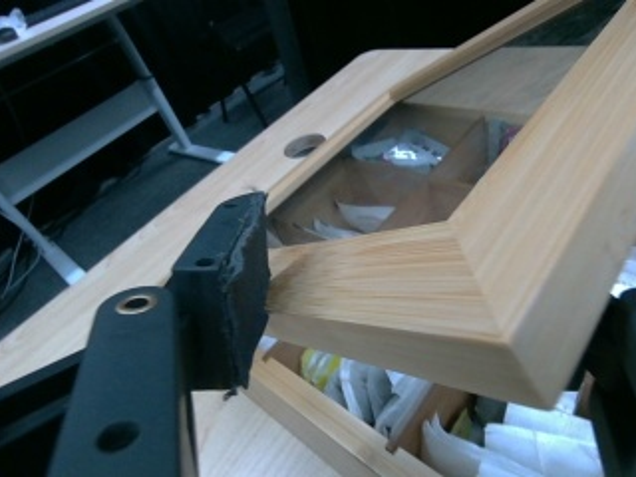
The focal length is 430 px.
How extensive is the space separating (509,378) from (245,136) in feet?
6.924

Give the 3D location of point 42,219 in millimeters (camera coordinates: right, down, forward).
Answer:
(-1208, -83, 1957)

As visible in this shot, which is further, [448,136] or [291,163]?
[291,163]

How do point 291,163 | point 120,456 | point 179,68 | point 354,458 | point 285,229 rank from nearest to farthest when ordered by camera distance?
point 120,456, point 354,458, point 285,229, point 291,163, point 179,68

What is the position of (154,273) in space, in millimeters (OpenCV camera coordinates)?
(-148, 32, 400)

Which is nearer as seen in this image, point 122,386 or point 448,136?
point 122,386

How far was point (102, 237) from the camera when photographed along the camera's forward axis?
5.933 ft

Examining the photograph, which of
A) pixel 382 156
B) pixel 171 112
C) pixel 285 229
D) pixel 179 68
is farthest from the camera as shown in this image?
pixel 179 68

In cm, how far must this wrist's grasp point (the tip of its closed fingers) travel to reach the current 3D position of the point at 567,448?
11.0

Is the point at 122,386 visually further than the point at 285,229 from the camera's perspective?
No

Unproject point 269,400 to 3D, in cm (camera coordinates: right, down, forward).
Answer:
(-2.4, 8.0, 21.6)

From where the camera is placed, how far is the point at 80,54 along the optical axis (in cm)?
180.5

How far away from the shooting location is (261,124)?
2.109m

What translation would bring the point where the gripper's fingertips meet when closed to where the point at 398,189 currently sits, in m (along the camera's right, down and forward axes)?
(0.036, -0.033, 0.165)

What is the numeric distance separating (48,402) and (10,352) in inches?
15.11

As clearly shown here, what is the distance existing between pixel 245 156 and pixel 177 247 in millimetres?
151

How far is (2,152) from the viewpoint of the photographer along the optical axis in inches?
67.27

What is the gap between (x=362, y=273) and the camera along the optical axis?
9.5cm

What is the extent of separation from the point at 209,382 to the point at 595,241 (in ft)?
0.244

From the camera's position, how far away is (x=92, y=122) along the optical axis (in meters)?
1.858

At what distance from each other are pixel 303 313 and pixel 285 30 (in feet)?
4.918

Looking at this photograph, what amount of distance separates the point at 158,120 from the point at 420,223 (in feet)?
7.415

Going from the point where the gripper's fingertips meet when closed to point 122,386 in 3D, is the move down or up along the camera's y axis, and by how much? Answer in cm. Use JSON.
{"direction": "down", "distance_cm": 1.7}

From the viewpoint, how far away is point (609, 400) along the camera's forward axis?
2.66 inches

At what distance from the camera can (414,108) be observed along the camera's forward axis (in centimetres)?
32.4

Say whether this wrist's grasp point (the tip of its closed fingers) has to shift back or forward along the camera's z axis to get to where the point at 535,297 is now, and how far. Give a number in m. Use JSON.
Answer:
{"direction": "back", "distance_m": 0.050}

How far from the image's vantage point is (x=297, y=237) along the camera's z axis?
0.265m
